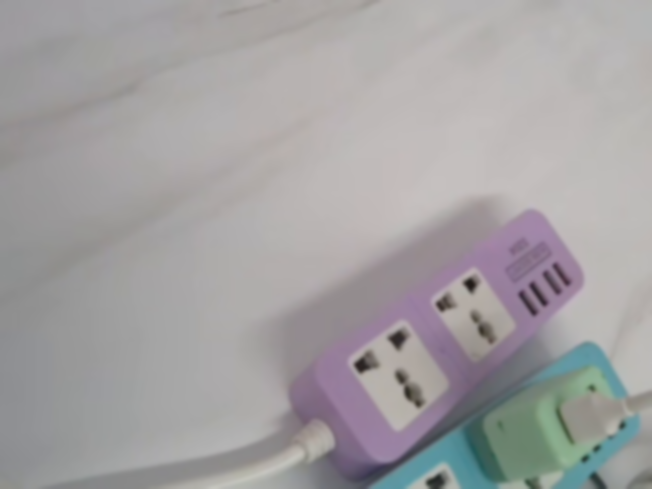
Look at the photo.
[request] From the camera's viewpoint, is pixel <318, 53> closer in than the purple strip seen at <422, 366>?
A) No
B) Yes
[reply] A
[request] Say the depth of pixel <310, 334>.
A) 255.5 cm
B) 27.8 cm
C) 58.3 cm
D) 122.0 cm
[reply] B
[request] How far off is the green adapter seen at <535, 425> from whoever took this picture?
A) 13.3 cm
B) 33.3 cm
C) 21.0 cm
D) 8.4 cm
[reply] C
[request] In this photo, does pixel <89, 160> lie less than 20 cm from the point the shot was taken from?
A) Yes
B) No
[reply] B
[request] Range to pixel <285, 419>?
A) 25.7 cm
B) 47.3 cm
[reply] A
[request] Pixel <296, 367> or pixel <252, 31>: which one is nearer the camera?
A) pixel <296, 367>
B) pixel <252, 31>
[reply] A
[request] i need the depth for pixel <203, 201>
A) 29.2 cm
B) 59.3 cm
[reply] A
